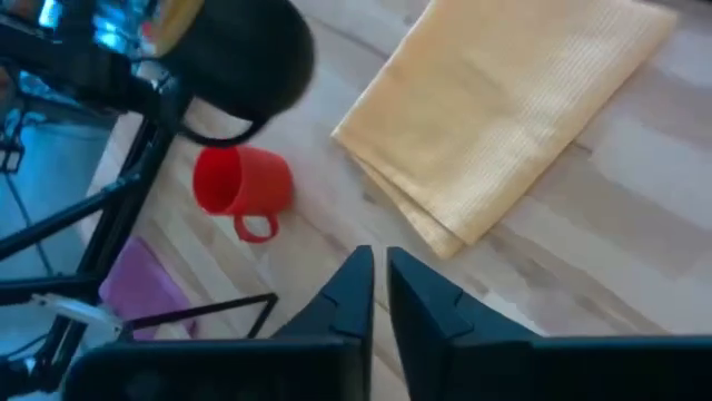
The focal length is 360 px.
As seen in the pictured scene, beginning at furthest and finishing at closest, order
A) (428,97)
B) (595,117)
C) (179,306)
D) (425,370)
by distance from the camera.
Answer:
1. (179,306)
2. (428,97)
3. (595,117)
4. (425,370)

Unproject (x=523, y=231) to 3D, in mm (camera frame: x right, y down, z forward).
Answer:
(149, 28, 317)

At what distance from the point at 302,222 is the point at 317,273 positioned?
6.6cm

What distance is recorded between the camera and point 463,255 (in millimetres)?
342

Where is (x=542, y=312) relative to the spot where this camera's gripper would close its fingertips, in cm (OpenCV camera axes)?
(14.9, 7.7, 19.5)

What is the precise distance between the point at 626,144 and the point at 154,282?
0.64 meters

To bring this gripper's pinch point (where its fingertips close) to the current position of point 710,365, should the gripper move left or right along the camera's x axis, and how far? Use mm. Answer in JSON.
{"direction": "right", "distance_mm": 24}

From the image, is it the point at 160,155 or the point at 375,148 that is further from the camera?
the point at 160,155

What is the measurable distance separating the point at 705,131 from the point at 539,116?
11.1 centimetres

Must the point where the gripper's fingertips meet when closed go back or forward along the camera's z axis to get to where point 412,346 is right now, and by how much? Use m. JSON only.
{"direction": "back", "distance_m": 0.030}

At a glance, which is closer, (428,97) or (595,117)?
(595,117)

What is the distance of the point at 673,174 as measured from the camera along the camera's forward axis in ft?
0.88

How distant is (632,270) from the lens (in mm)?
275

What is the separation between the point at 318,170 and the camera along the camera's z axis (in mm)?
441

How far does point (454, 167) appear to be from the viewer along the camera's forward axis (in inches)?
13.32

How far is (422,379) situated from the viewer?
73 mm

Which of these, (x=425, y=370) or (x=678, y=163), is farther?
(x=678, y=163)

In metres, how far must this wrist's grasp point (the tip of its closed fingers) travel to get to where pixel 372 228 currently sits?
0.29

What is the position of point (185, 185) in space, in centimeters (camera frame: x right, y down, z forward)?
(-27.1, -2.2, 57.8)

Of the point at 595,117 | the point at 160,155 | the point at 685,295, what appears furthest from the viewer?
the point at 160,155

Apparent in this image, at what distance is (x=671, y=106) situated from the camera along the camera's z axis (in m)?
0.27

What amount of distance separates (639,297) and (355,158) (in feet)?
0.90

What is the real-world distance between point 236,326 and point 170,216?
226 millimetres

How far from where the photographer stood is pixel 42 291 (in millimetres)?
585

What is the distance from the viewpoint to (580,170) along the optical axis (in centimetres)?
29.9

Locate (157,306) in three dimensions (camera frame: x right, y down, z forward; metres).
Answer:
(-0.307, 0.168, 0.560)

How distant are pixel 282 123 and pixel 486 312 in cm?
44.8
